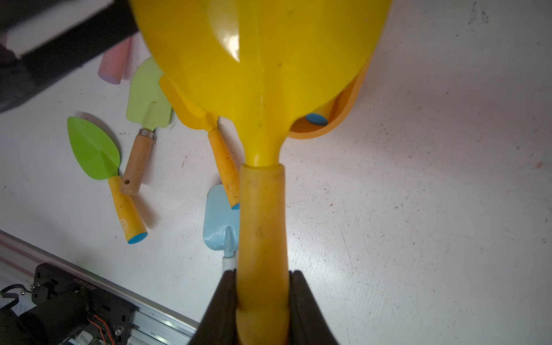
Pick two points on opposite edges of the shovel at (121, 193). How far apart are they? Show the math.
Physical size: about 20.8 cm
Edge pixels: (74, 117), (147, 235)
Apparent size = sqrt((147 - 74)^2 + (235 - 117)^2) = 139 px
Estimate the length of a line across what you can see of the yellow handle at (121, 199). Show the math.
Physical size: about 10.1 cm
Edge pixels: (112, 176), (139, 241)
Apparent size = sqrt((139 - 112)^2 + (241 - 176)^2) = 70 px
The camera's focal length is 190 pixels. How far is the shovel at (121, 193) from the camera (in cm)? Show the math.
Depth = focal length * physical size / apparent size = 190 * 20.8 / 139 = 28.4 cm
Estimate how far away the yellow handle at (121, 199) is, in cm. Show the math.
Depth = focal length * physical size / apparent size = 190 * 10.1 / 70 = 27.4 cm
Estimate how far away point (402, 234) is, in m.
0.239
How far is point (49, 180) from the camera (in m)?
0.336
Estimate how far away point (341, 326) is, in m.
0.258
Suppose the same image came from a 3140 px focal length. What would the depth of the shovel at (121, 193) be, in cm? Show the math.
Depth = focal length * physical size / apparent size = 3140 * 20.8 / 139 = 469.9 cm
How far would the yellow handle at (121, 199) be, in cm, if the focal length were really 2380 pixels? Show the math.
Depth = focal length * physical size / apparent size = 2380 * 10.1 / 70 = 343.4 cm
